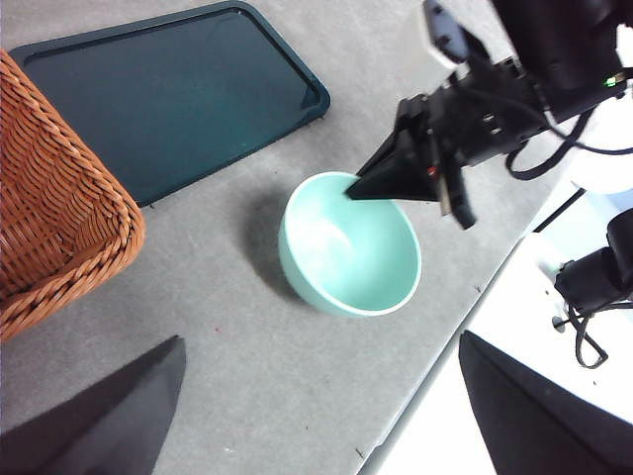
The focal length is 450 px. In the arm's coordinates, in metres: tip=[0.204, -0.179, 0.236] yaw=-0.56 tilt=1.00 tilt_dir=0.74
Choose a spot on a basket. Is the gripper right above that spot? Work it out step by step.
Basket: pixel (73, 228)
Where the gripper would land: (198, 457)
Error right in the image ~ -0.106 m
Error up in the image ~ 0.128 m
Image right, in the arm's axes = (cos(yaw), sin(yaw)) = (cos(-0.56), sin(-0.56)) = (0.847, -0.531)
Image up, in the arm's axes = (-sin(yaw), cos(yaw)) = (0.531, 0.847)
Move = error right * image right + error up * image up = -0.106 * (0.847, -0.531) + 0.128 * (0.531, 0.847) = (-0.022, 0.165) m
New position = tip + move = (0.204, -0.179) + (-0.022, 0.165) = (0.182, -0.014) m
Distance to move = sqrt((-0.022)**2 + 0.165**2) = 0.166 m
Lined up (within 0.02 m)? 0.166 >= 0.02, so no
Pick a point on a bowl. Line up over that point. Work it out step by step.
Bowl: pixel (350, 257)
Where the gripper would land: (198, 457)
Error right in the image ~ 0.110 m
Error up in the image ~ 0.168 m
Image right, in the arm's axes = (cos(yaw), sin(yaw)) = (cos(-0.56), sin(-0.56)) = (0.847, -0.531)
Image up, in the arm's axes = (-sin(yaw), cos(yaw)) = (0.531, 0.847)
Move = error right * image right + error up * image up = 0.110 * (0.847, -0.531) + 0.168 * (0.531, 0.847) = (0.182, 0.084) m
New position = tip + move = (0.204, -0.179) + (0.182, 0.084) = (0.386, -0.095) m
Distance to move = sqrt(0.182**2 + 0.084**2) = 0.200 m
Lined up before moving (within 0.02 m)? 0.200 >= 0.02, so no
